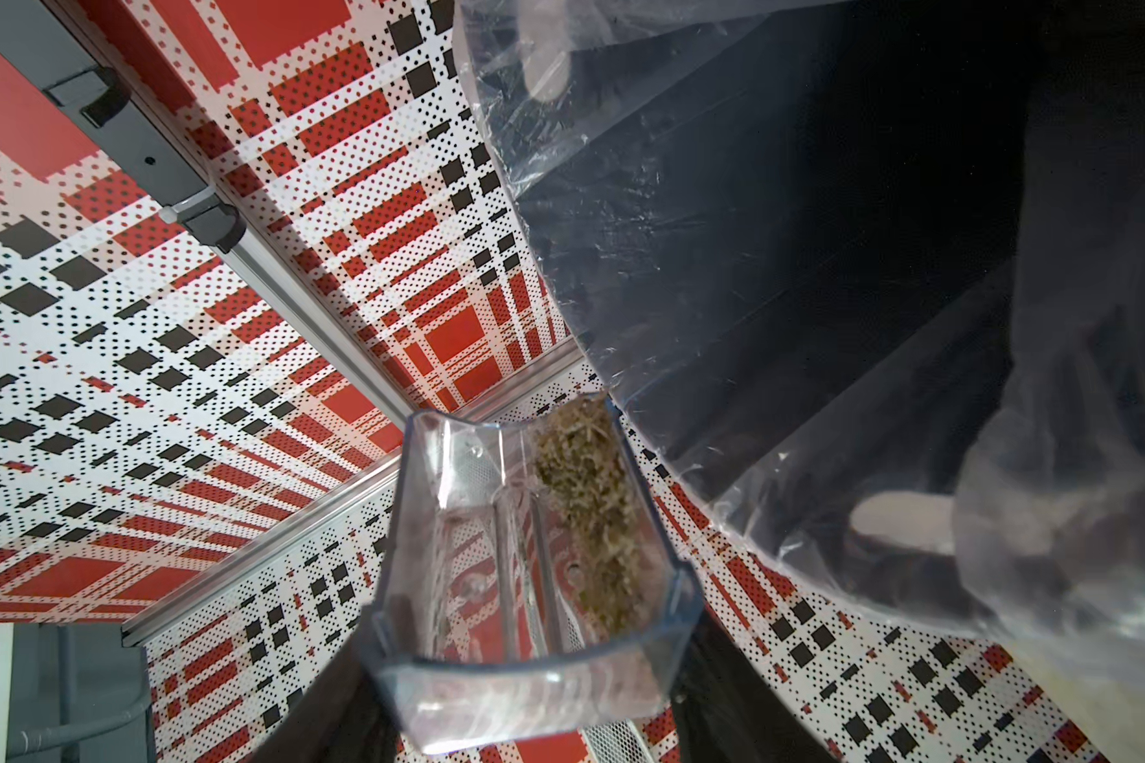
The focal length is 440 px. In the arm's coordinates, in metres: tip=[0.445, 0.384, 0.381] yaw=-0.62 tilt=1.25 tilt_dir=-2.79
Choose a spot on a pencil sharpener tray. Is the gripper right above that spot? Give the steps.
Pencil sharpener tray: at (531, 578)
Going straight down, the gripper lands at: (534, 630)
Offset right in the picture: about -0.006 m
Offset up in the picture: about -0.012 m (measured in the arm's xy plane; from this camera angle, the point appears above the landing spot)
Picture right, in the arm's axes = (cos(yaw), sin(yaw)) = (cos(-0.62), sin(-0.62)) = (0.814, -0.581)
Picture up, in the arm's axes = (-sin(yaw), cos(yaw)) = (0.581, 0.814)
Move = offset right * picture right + offset up * picture up = -0.006 * (0.814, -0.581) + (-0.012) * (0.581, 0.814) = (-0.012, -0.006) m
New position = tip + move = (0.445, 0.384) + (-0.012, -0.006) = (0.433, 0.378) m
Distance to move = sqrt((-0.012)^2 + (-0.006)^2) = 0.013 m
Lined up (within 0.02 m)? 0.013 < 0.02, so yes
